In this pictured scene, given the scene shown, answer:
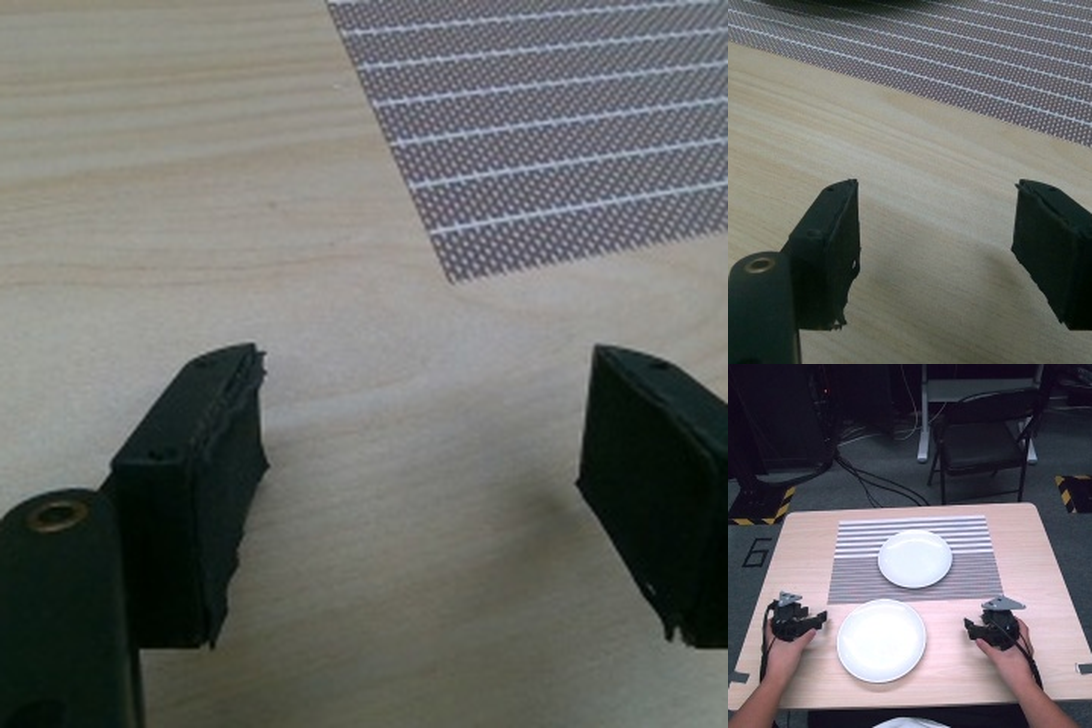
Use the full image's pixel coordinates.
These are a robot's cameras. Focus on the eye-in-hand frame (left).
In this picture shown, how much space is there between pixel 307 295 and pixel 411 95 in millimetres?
62

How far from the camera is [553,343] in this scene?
12.6 centimetres

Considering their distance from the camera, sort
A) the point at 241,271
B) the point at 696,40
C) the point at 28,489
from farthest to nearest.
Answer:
the point at 696,40 > the point at 241,271 > the point at 28,489

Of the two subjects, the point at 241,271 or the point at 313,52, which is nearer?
the point at 241,271

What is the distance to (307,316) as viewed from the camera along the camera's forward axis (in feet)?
0.405

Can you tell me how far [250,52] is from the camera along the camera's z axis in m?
0.157

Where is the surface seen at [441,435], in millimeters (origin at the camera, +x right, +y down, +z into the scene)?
(14, 12, 115)

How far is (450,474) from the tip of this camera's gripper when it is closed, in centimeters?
1.3

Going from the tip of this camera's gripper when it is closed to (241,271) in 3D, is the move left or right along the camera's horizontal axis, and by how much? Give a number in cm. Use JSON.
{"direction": "left", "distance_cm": 3.5}

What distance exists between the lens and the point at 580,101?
0.526ft

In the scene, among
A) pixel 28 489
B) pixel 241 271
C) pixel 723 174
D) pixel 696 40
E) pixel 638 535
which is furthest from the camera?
pixel 696 40

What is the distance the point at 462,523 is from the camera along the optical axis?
108 millimetres

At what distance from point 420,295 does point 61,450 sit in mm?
69

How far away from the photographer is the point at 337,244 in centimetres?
13.2

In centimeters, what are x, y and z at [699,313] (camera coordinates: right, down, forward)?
(6.9, -1.0, 13.3)

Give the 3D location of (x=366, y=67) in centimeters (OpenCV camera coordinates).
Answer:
(0.0, -7.1, 15.8)

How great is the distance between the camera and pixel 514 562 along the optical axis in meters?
0.106

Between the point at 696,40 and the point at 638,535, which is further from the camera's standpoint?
the point at 696,40

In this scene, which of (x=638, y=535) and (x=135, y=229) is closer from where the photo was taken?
(x=638, y=535)

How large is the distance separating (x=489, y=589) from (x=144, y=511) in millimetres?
60

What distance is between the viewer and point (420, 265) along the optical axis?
132 millimetres

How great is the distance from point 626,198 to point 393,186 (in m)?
0.053

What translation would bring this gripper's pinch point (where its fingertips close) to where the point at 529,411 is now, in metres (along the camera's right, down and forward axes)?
(0.019, 0.002, 0.007)

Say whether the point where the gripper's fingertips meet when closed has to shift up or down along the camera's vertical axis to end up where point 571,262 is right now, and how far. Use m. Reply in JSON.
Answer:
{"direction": "up", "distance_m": 0.028}

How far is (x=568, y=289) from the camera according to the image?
0.133 metres

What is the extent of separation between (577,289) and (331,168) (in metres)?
0.058
